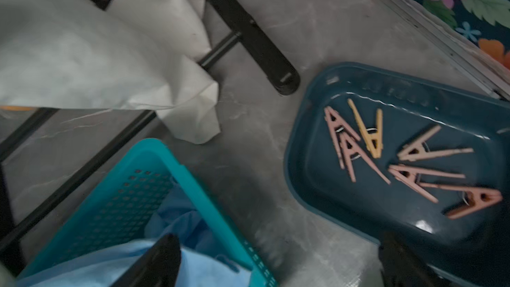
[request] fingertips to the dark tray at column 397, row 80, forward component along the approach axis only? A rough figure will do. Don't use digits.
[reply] two hundred millimetres
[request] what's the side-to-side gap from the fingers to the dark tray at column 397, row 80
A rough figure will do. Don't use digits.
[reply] right by one hundred forty-three millimetres
